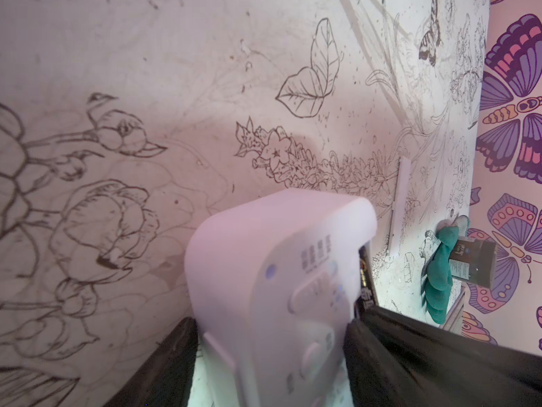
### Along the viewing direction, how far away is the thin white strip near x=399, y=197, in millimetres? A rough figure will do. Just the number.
243

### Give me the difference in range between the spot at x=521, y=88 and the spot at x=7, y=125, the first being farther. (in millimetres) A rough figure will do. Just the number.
412

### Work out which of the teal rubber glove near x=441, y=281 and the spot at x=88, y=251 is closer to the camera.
spot at x=88, y=251

